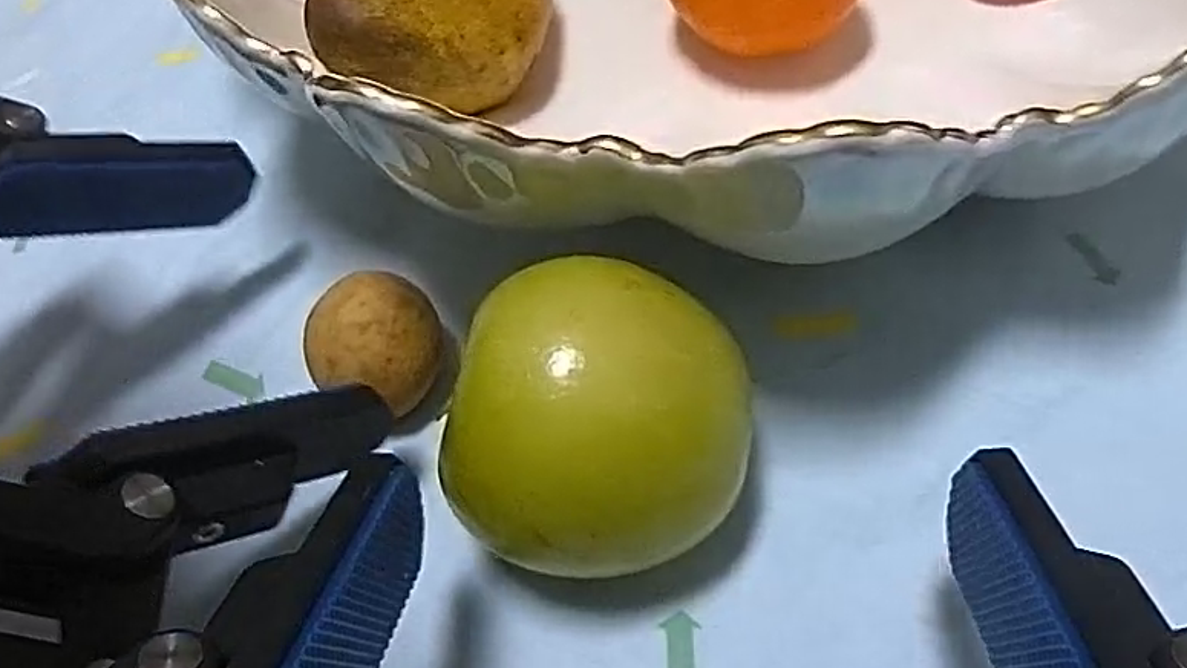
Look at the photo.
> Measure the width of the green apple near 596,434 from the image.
~1.6 in
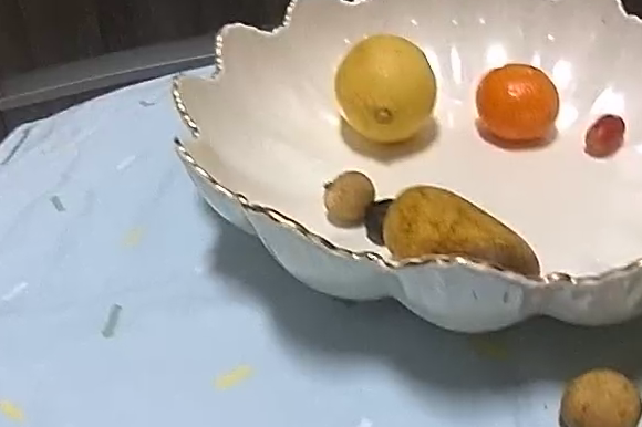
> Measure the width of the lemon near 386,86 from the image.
~2.0 in
